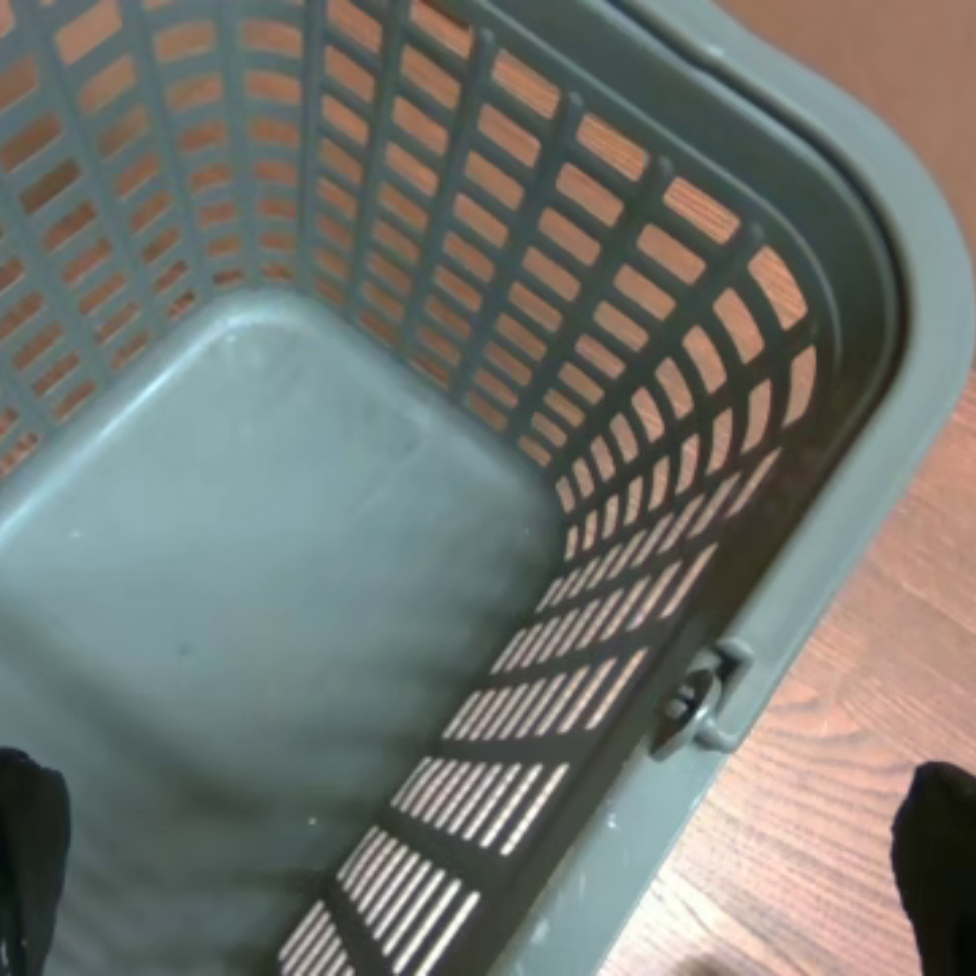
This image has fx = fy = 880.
sideways offset the grey basket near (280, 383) vs gripper
(a) right 102 mm
(b) left 102 mm
b
The grey basket — how far ahead of the fingertips along the approach axis?
(a) 375 mm
(b) 175 mm
a
